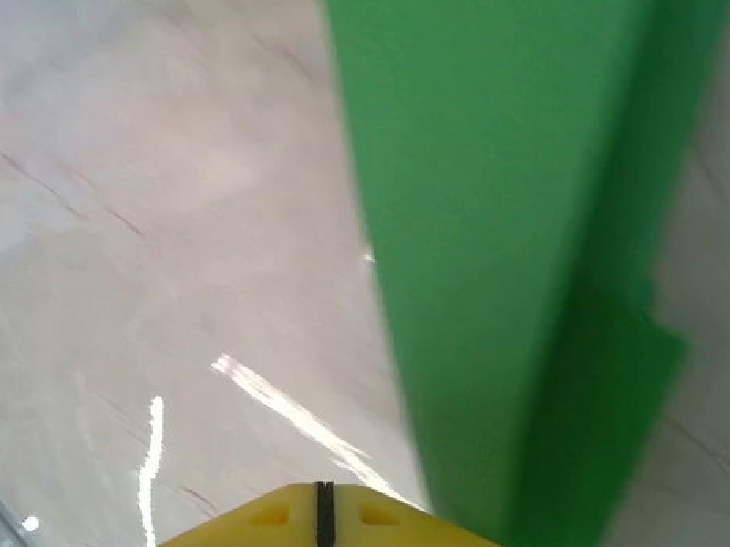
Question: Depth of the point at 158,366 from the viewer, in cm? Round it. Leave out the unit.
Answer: 15

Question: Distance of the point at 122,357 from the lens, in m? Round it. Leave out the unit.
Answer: 0.15

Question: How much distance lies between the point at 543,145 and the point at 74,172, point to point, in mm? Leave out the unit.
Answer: 112

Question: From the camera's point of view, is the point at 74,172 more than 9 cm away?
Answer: yes

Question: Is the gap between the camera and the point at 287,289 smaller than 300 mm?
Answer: yes

